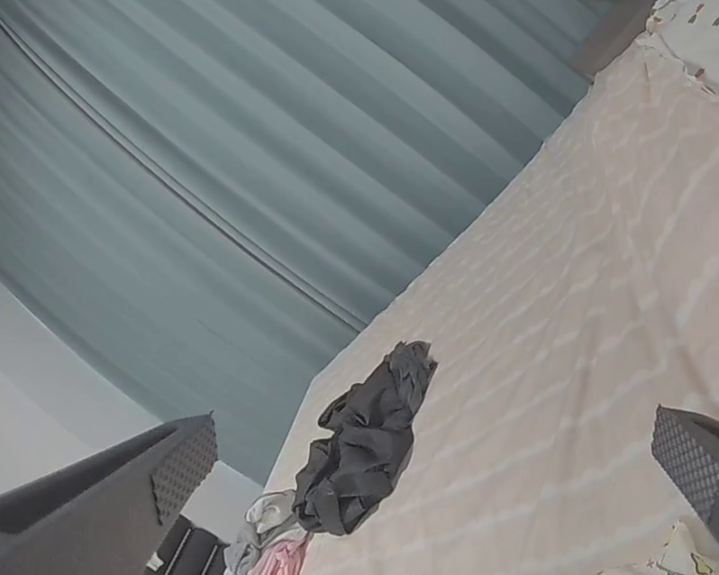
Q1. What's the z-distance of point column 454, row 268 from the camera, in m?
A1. About 1.330 m.

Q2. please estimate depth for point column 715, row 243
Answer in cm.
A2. About 35.9 cm.

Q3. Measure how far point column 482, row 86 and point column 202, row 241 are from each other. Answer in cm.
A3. About 138.5 cm.

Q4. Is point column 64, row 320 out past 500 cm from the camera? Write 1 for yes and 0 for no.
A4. 0

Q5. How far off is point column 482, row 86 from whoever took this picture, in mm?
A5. About 1451 mm.

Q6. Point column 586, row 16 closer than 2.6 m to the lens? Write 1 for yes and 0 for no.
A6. 1

